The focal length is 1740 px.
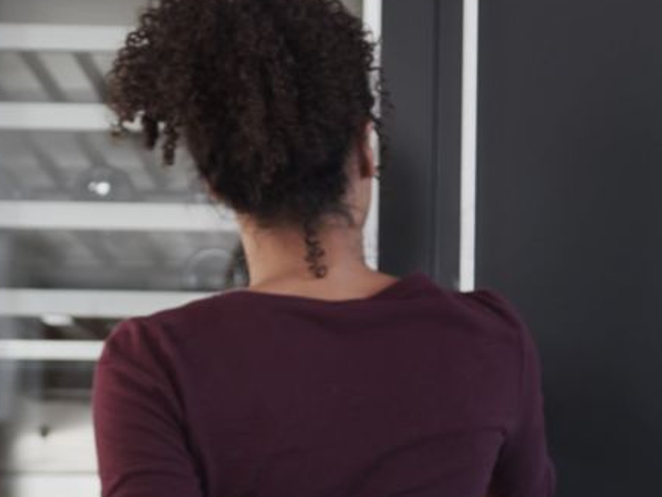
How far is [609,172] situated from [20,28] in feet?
2.87

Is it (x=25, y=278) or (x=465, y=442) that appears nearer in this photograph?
(x=465, y=442)

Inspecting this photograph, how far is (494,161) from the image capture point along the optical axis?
95.6 inches

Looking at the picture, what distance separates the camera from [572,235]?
2.41m

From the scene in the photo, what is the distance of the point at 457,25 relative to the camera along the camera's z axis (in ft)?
8.02

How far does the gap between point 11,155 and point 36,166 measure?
4 cm

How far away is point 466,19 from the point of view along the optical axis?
2439 mm

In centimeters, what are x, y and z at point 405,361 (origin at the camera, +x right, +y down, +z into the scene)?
(6, 9, 137)

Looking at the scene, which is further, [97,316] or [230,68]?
[97,316]

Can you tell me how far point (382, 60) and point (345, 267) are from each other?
107 centimetres

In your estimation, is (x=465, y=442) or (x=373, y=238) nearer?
(x=465, y=442)

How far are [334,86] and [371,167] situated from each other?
0.28 ft

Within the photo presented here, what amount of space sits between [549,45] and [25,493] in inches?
38.9

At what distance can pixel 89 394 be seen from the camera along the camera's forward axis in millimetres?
2543

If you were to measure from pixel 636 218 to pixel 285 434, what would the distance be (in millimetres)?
1199

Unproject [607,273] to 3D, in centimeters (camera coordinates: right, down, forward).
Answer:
(39, 4, 241)

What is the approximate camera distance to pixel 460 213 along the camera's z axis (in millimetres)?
2423

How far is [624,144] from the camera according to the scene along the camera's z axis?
2.42 m

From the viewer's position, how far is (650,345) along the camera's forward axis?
7.87 ft

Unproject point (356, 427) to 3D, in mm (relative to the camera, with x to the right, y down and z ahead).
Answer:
(19, 137, 1338)

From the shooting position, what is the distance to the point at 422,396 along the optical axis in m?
1.37
